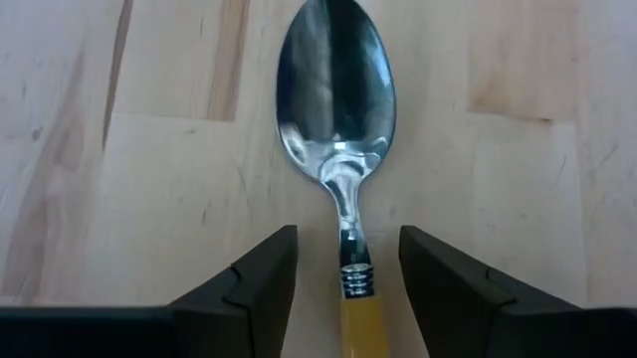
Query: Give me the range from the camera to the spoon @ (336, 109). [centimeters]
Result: 10.5 cm
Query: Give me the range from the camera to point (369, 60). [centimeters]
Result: 10.6 cm
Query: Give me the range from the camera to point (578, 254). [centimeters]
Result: 11.5 cm
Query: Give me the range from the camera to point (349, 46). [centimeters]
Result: 10.5 cm
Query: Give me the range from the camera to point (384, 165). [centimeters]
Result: 11.5 cm
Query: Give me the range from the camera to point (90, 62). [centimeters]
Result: 11.4 cm
